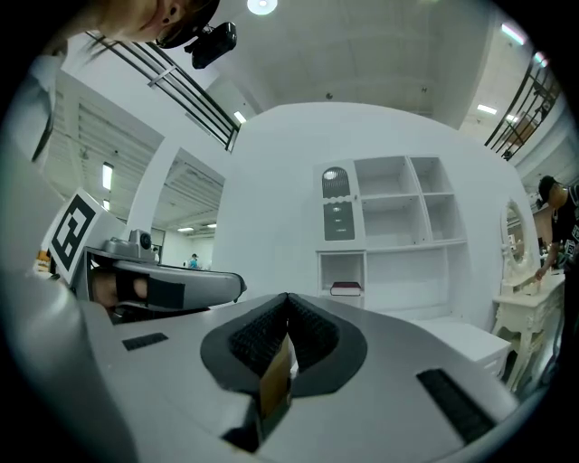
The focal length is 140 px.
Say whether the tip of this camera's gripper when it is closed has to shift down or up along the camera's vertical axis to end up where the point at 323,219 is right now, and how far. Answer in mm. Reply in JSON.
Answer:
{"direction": "up", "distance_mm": 118}

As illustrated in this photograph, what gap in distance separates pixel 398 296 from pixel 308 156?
1465 mm

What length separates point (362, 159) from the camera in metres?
0.841

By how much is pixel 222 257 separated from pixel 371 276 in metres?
1.488

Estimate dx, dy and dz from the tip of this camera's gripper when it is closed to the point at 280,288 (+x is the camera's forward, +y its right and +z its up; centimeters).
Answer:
(99.9, -7.0, -45.2)

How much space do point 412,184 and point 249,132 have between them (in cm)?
234.8

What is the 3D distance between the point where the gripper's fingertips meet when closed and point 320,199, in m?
0.846

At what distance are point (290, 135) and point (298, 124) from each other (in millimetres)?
214

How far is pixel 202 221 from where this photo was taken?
156.16 inches

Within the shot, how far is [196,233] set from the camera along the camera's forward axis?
5164 mm

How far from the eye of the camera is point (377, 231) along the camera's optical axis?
91.8 cm

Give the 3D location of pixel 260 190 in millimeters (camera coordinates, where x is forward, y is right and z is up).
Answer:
(1468, -331, 435)

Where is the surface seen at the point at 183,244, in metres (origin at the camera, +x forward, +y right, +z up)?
(5.419, -4.970, -0.704)

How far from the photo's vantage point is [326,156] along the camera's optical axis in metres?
1.237

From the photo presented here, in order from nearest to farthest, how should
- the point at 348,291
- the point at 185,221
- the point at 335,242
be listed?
1. the point at 348,291
2. the point at 335,242
3. the point at 185,221

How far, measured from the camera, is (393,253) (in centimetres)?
84.3

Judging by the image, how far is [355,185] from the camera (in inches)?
31.86

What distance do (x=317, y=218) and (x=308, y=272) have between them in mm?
455

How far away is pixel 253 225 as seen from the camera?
54.46 inches

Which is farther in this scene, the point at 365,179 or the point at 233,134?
the point at 233,134

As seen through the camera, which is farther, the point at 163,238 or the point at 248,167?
the point at 163,238

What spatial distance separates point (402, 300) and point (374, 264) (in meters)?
0.337

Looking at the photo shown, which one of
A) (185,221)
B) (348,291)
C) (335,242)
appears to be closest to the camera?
(348,291)

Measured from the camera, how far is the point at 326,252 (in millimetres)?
800

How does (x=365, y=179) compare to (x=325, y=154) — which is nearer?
(x=365, y=179)

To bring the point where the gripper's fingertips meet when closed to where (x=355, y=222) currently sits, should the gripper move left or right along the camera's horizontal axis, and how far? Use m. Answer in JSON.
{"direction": "right", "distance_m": 0.392}

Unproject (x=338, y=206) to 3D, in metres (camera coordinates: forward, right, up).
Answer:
(0.826, 0.307, 0.144)
